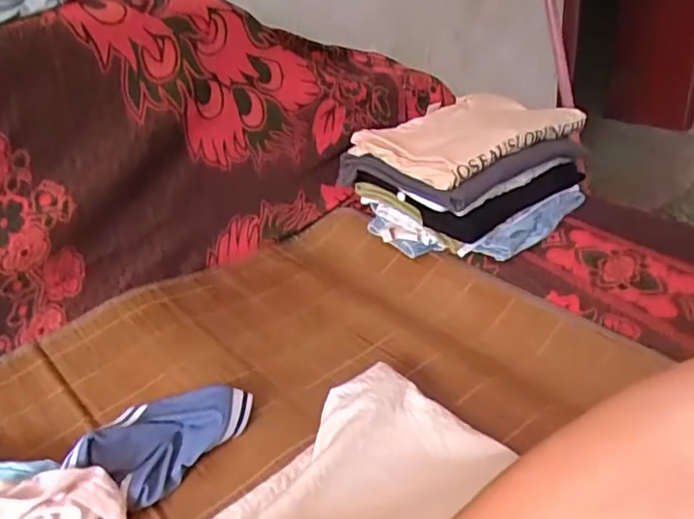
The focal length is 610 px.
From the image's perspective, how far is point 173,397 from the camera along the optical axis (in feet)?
2.05

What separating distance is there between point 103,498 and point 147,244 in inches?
15.05

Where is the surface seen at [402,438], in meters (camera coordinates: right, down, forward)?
(0.050, 0.162, 0.555)

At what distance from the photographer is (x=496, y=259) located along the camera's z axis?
80.8 cm

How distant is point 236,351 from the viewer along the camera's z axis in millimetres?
703

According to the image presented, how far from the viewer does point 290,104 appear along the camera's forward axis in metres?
0.92

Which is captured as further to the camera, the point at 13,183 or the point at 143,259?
the point at 143,259

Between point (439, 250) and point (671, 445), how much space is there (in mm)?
610

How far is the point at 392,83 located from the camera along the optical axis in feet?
3.39

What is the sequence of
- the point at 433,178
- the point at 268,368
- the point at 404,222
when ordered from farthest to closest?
the point at 404,222 → the point at 433,178 → the point at 268,368

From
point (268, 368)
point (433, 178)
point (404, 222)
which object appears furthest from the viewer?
point (404, 222)

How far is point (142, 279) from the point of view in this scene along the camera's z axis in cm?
82.8

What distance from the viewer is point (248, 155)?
89.5 centimetres

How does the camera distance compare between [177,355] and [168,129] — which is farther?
[168,129]

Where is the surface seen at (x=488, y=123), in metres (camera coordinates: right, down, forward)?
(0.202, -0.195, 0.880)

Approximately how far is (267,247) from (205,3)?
0.35m

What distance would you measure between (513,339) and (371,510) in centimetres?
30.2

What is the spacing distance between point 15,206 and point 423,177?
1.620ft

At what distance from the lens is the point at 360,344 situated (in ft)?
2.34

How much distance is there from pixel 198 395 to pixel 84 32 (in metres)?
0.45

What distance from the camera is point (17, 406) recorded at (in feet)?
2.16

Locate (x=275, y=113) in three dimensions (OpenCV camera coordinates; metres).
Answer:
(-0.104, -0.214, 0.899)

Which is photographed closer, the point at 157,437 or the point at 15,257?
the point at 157,437
